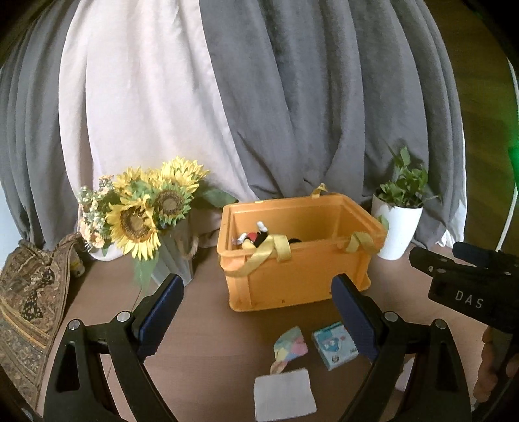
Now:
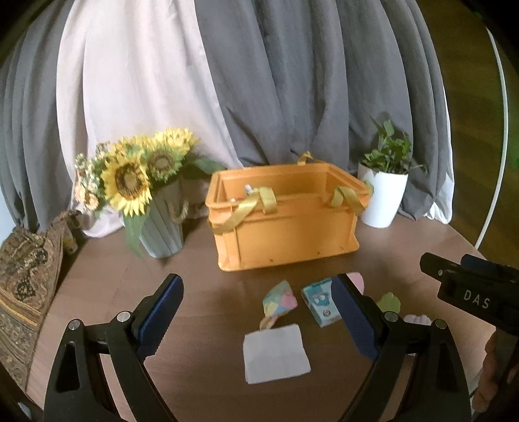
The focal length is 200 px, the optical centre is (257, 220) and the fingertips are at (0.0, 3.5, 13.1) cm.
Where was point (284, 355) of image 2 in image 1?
[292, 397]
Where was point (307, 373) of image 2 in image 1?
[312, 413]
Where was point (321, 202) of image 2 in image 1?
[336, 248]
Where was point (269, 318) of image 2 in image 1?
[279, 363]
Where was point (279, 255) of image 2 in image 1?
[291, 297]
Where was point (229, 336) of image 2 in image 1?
[240, 377]
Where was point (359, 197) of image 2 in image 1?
[375, 242]
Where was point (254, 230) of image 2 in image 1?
[266, 275]
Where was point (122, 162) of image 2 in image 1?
[127, 205]
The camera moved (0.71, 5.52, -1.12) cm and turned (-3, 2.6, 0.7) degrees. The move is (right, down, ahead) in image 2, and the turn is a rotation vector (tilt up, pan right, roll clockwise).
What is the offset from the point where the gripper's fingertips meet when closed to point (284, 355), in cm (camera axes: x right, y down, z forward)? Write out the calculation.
In image 1: (292, 397)
Lens distortion: too large to triangulate
Estimated depth: about 21.3 cm
Right of the camera: about 3.5 cm
Down from the camera: about 17.3 cm
Offset = (right, down, depth) - fingertips = (3.5, 17.3, 21.3) - (0.0, 3.5, 13.1) = (3.5, 13.8, 8.2) cm
Between the fingers? no
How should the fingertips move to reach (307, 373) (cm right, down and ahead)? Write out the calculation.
In image 1: (312, 413)
Lens distortion: too large to triangulate
Estimated depth: about 19.2 cm
Right of the camera: about 6.3 cm
Down from the camera: about 19.3 cm
Offset = (right, down, depth) - fingertips = (6.3, 19.3, 19.2) - (0.0, 3.5, 13.1) = (6.3, 15.8, 6.1) cm
Between the fingers? no
